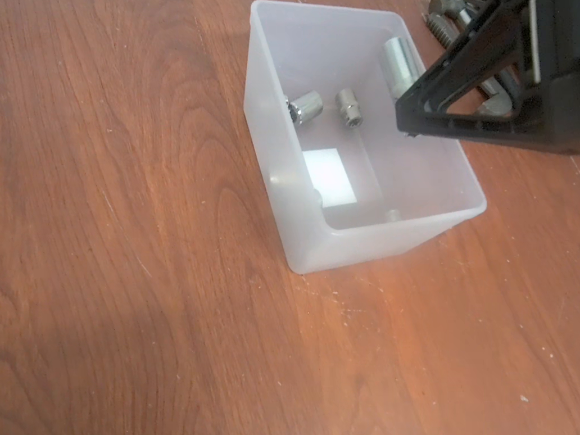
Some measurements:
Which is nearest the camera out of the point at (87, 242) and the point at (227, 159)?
The point at (87, 242)
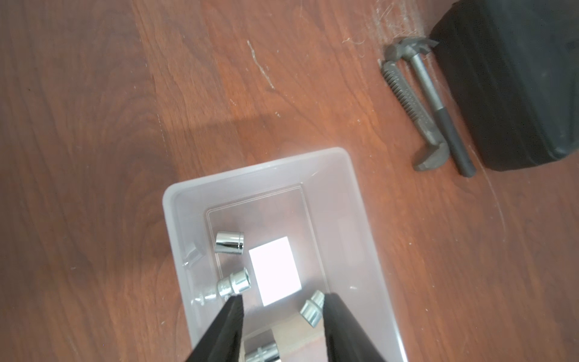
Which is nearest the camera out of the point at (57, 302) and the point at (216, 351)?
The point at (216, 351)
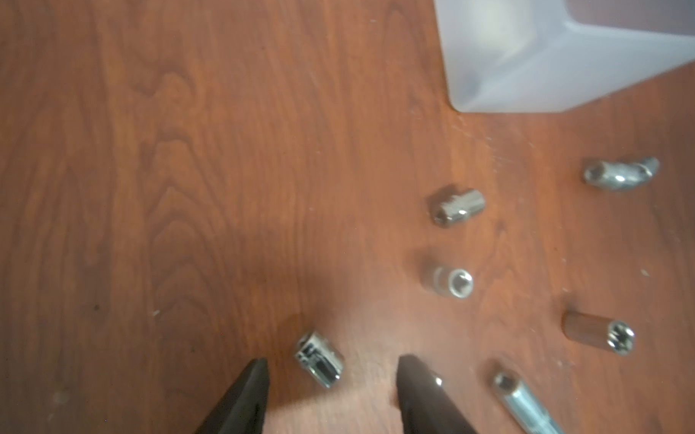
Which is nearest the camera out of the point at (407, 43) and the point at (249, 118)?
The point at (249, 118)
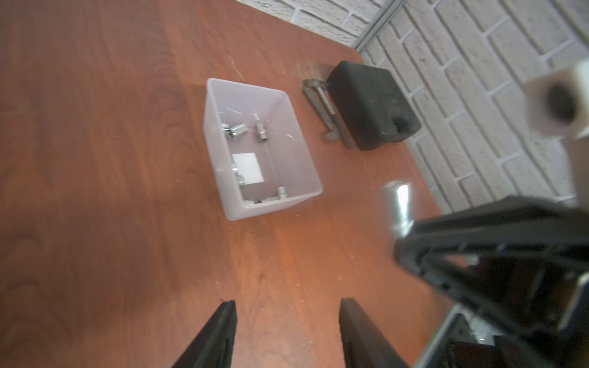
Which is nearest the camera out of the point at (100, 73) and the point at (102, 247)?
The point at (102, 247)
